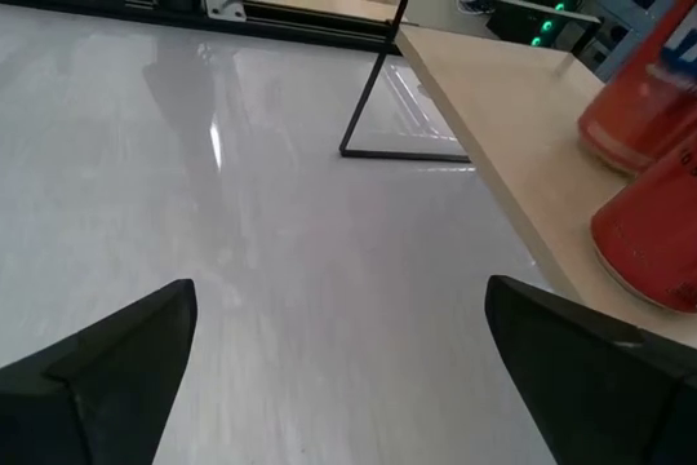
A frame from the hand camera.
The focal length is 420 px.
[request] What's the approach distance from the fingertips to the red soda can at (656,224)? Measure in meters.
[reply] 0.084
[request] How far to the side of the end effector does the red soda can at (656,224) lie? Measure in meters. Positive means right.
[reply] +0.151
